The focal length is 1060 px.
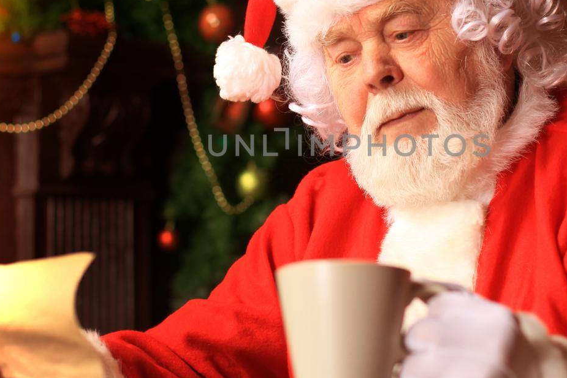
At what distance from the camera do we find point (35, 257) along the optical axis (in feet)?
11.3

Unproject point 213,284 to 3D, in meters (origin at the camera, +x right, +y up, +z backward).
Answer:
(-0.23, -0.31, -3.55)

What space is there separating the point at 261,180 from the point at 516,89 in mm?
1901

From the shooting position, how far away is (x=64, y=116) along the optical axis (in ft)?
11.5

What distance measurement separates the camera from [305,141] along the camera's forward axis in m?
3.58

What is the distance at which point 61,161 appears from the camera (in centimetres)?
353

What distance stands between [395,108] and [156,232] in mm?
2215

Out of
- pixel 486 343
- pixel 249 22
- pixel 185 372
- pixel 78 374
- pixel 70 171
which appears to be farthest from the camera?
pixel 70 171

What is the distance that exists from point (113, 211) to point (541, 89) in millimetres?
2198

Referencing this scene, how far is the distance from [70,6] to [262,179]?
0.83 meters

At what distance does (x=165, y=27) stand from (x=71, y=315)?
264cm

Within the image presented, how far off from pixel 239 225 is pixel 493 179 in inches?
79.1

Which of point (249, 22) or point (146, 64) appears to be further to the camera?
point (146, 64)

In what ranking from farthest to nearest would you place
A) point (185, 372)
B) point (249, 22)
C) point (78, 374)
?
point (249, 22) → point (185, 372) → point (78, 374)

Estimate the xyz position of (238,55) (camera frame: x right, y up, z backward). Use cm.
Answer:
(-8, 24, -188)

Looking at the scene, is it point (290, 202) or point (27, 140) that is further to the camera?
point (27, 140)

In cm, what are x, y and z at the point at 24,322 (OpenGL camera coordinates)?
(-25, -13, -105)

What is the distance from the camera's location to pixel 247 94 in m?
1.89

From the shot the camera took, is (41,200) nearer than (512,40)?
No

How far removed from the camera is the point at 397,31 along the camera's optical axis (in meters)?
1.59

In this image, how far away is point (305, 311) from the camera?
0.82 meters

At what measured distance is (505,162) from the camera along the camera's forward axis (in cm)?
158

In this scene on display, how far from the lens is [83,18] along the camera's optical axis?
3369 millimetres
